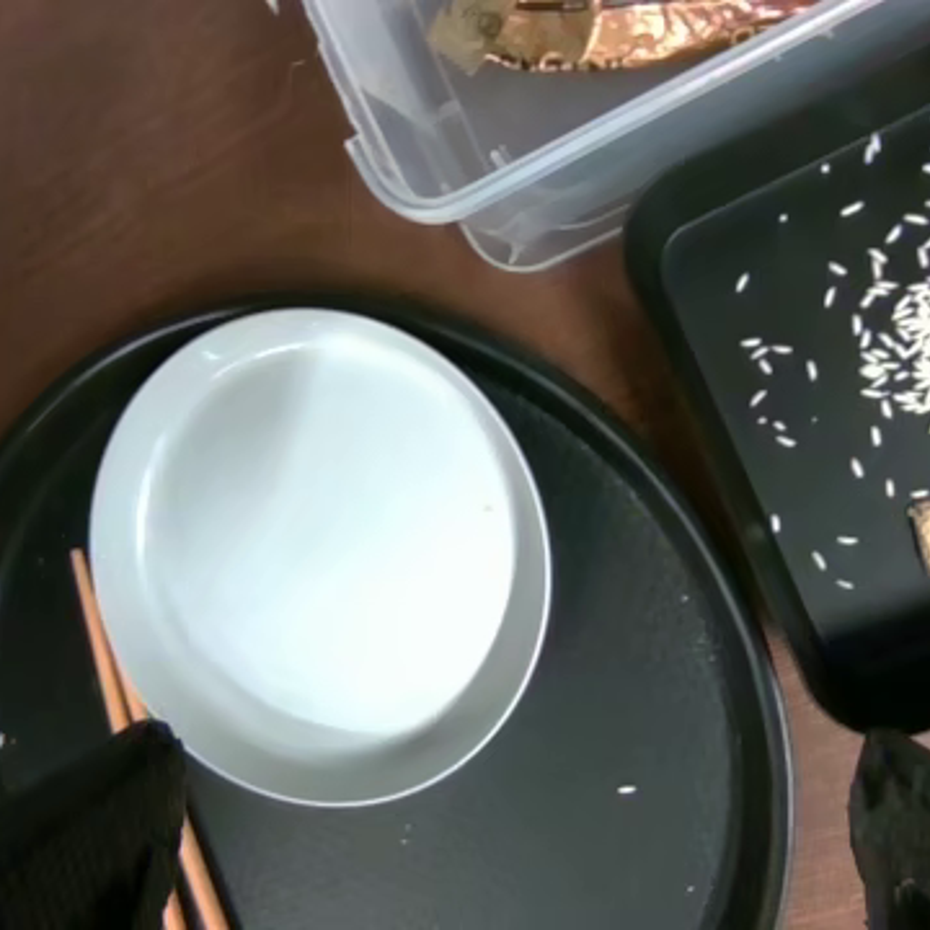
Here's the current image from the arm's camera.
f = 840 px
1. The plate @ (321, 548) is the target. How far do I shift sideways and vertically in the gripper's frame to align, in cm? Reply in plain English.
Move 7.6 cm to the left and 9.6 cm down.
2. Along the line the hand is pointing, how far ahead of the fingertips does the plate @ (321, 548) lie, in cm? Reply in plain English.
It's 21.3 cm.
